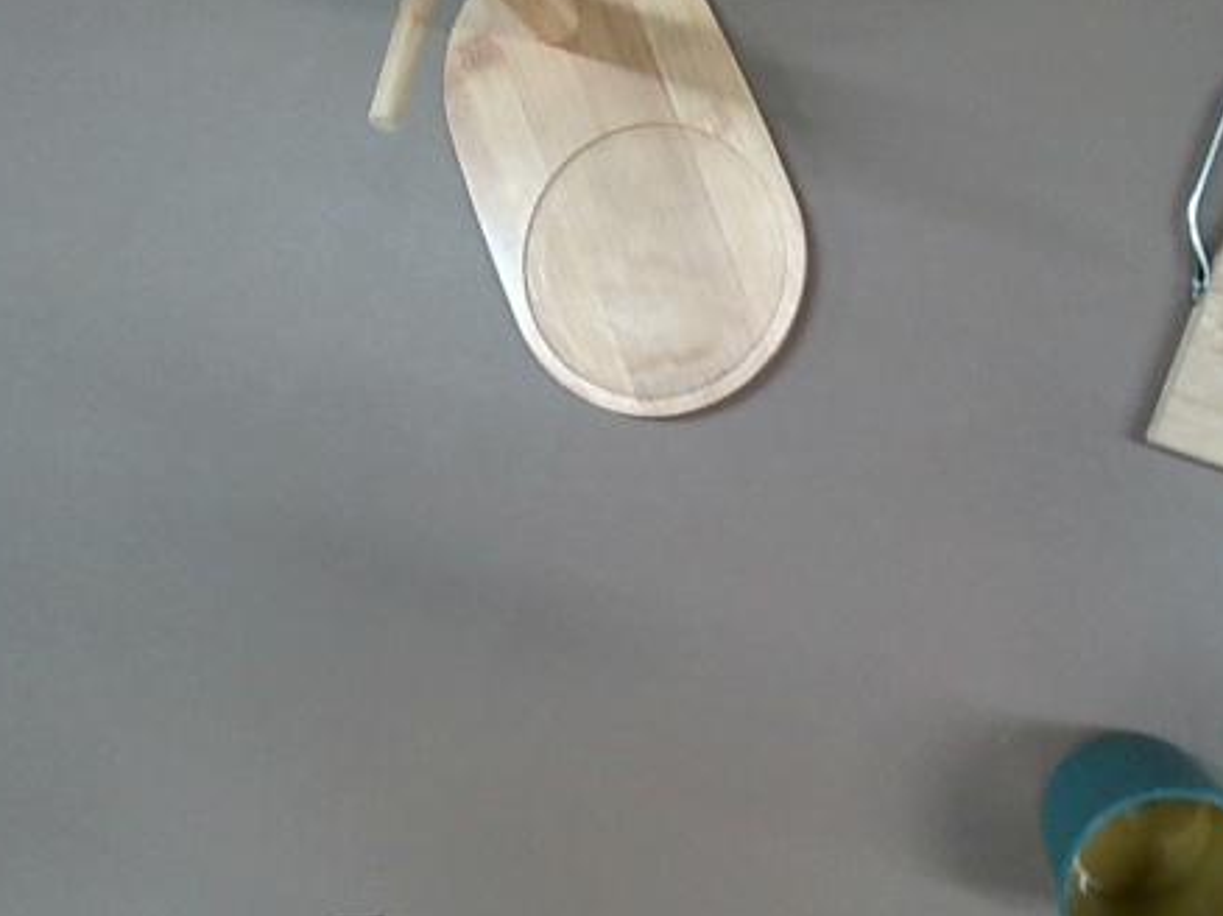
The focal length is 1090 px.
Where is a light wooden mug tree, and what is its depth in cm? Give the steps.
Location: (629, 185)
Endpoints: (475, 210), (723, 37)
Size in the image = √((723 - 475)² + (210 - 37)²) = 302 px
Actual size ≈ 13.3 cm
Depth = focal length · actual size / size in the image = 1090 · 13.3 / 302 = 48.0 cm
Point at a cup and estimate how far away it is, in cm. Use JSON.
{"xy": [1174, 883], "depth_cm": 46.6}
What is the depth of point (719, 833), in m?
0.51
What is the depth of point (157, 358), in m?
0.53
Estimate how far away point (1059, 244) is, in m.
0.46
